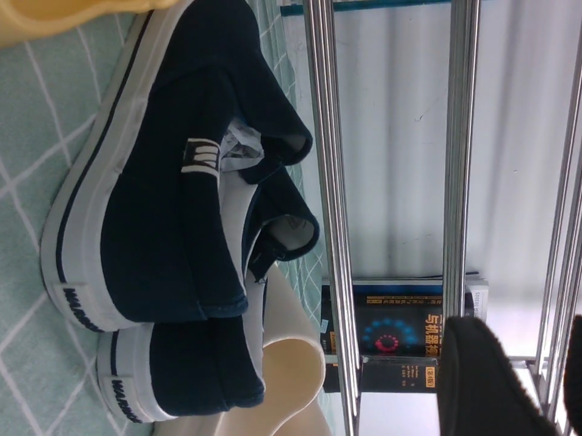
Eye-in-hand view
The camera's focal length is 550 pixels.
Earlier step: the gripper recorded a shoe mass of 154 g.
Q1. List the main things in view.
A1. There is a pair of dark shoes, some cream-coloured items, a metal rack, a dark book or box, and a patterned green surface.

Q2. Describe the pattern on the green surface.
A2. The green surface has pale lines crossing each other in a grid-like pattern.

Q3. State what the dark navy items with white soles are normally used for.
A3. Wearing on the feet

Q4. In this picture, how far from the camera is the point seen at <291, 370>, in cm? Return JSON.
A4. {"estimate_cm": 47.0}

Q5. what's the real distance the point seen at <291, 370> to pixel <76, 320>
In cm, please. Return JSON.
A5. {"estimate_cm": 23.3}

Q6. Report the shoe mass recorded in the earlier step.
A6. The recorded shoe mass was 154 g.

